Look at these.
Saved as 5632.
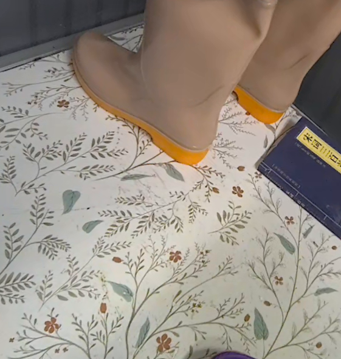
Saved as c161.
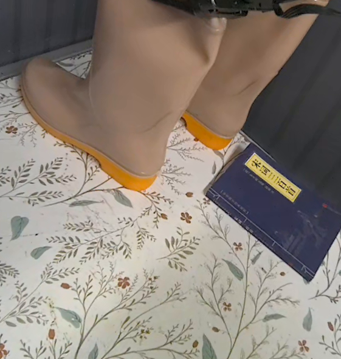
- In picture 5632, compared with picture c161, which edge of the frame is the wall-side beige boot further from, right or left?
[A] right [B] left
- [B] left
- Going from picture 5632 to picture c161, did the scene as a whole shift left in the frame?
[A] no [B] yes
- [B] yes
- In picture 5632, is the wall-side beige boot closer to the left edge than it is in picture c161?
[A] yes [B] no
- [B] no
